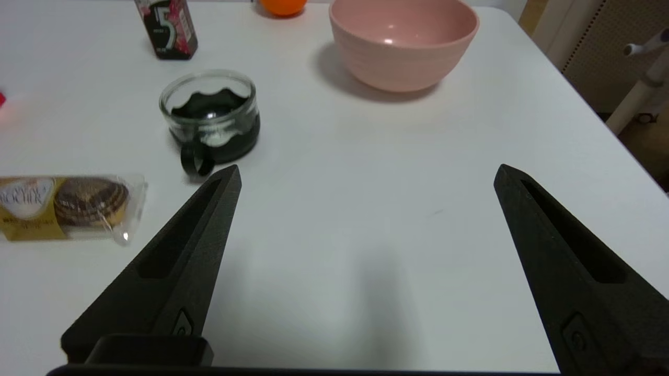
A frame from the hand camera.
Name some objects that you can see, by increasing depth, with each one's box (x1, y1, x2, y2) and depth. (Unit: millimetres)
1. packaged chocolate cookie: [0, 175, 146, 245], 228 mm
2. pink bowl: [329, 0, 479, 92], 295 mm
3. glass cup: [159, 69, 260, 177], 310 mm
4. small black box: [135, 0, 198, 60], 371 mm

